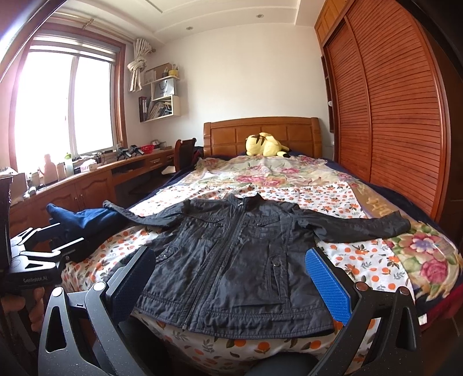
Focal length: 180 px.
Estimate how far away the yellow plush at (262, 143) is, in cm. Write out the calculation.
Actual size ≈ 39.7 cm
Edges: (245, 143), (282, 145)
Size in the image = √((282 - 245)² + (145 - 143)²) = 37 px
Depth = focal length · actual size / size in the image = 180 · 39.7 / 37 = 193.1 cm
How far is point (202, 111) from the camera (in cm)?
213.6
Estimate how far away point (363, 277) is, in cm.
29.3
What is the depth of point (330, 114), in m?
1.77
